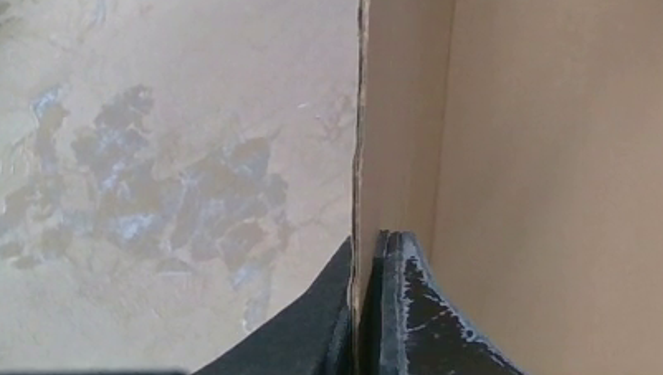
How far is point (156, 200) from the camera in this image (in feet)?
1.421

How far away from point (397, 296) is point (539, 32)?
0.344 metres

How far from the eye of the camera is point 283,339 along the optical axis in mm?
93

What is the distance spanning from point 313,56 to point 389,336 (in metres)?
0.377

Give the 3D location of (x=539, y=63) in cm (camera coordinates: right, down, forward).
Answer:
(12.4, -7.4, 40.8)

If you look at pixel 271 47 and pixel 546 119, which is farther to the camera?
pixel 271 47

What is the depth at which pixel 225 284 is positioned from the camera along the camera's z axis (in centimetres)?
41.4

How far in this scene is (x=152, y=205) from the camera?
1.419 ft

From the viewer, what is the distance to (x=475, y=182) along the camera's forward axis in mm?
402

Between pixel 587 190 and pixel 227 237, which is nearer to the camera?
pixel 587 190

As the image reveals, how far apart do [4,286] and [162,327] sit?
93 millimetres

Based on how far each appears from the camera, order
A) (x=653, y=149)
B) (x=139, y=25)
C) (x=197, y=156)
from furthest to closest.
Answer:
(x=139, y=25)
(x=197, y=156)
(x=653, y=149)

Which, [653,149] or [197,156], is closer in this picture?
[653,149]

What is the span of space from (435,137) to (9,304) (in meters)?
0.254

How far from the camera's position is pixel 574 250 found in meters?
0.389

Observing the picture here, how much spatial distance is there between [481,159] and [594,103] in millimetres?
75

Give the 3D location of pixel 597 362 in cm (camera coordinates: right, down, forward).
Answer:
(14.4, 9.5, 37.8)

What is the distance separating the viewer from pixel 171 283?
417mm

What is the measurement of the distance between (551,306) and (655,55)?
0.534 ft

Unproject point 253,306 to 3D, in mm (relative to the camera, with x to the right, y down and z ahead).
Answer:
(-42, 65, 409)

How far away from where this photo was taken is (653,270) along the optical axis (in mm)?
383

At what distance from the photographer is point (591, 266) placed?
0.387 m

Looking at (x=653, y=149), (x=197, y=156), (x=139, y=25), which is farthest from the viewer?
(x=139, y=25)
